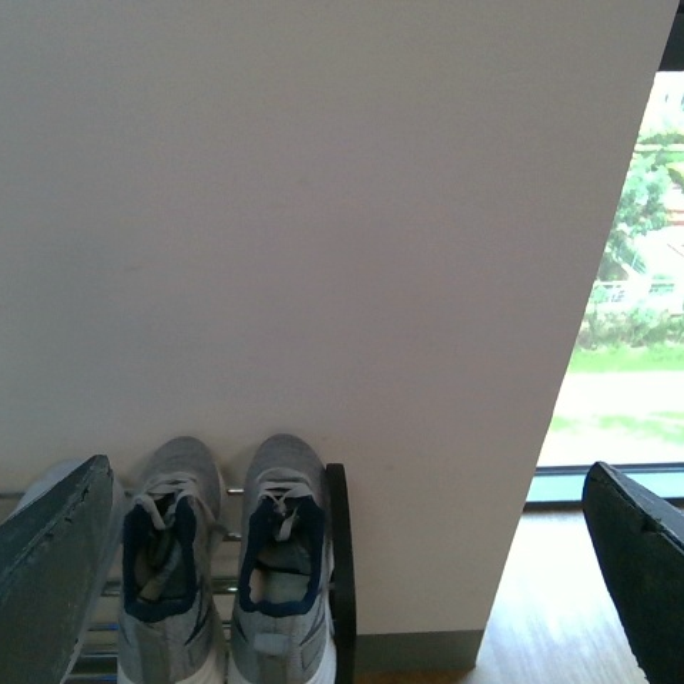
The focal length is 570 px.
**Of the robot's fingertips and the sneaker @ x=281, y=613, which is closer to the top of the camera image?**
The robot's fingertips are nearer the top of the camera image than the sneaker @ x=281, y=613.

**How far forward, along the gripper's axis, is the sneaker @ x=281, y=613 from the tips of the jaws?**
Approximately 20.2 centimetres.

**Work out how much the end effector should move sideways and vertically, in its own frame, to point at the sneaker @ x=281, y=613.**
To line the gripper up with the sneaker @ x=281, y=613 in its own frame, it should move 2.5 centimetres to the left and 32.9 centimetres down.

